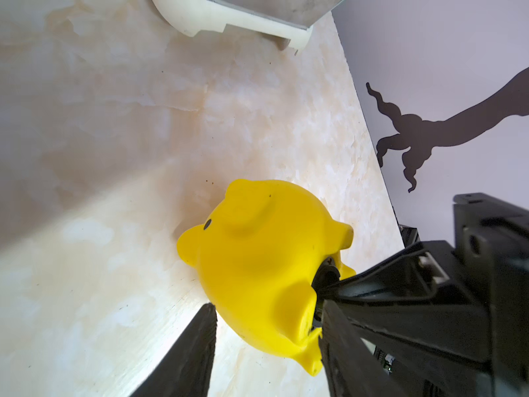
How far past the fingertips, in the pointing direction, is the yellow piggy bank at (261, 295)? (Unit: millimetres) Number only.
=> 18
